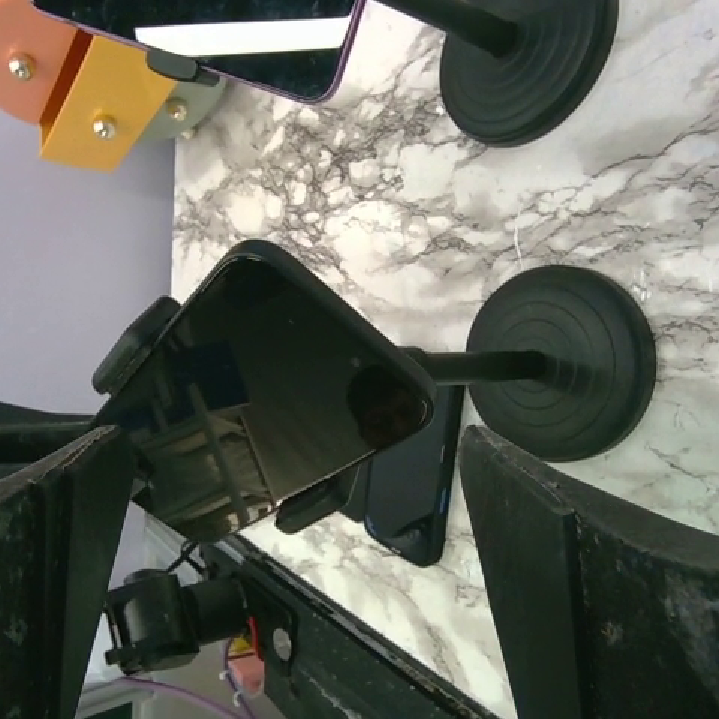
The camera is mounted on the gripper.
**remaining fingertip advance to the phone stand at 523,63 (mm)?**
Approximately 266 mm.

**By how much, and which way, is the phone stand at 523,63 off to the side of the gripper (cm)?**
It comes to 12.6 cm to the right.

